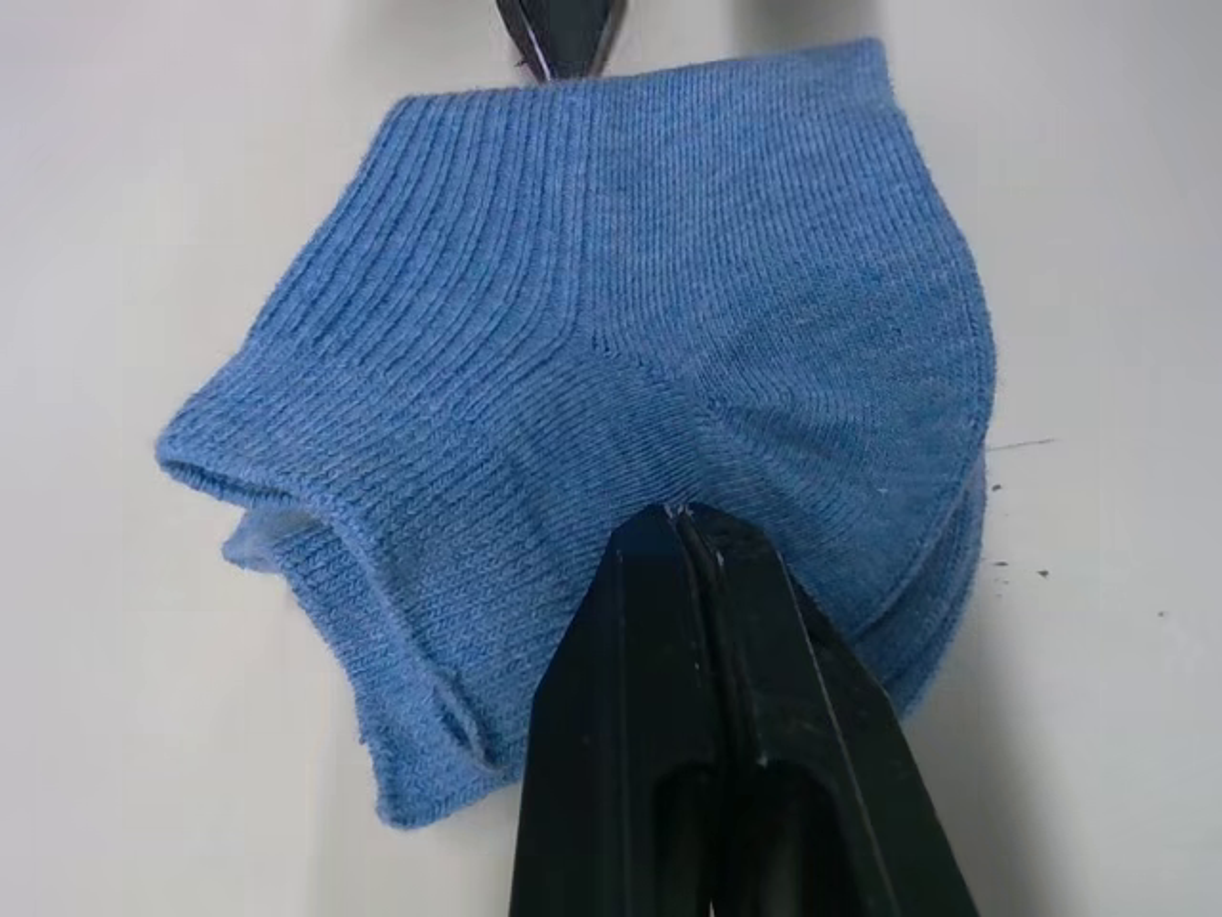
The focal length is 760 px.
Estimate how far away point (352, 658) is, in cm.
8.6
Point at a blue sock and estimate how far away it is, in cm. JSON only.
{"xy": [579, 304], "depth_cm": 10.9}
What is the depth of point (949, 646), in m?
0.084
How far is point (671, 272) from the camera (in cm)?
11.0
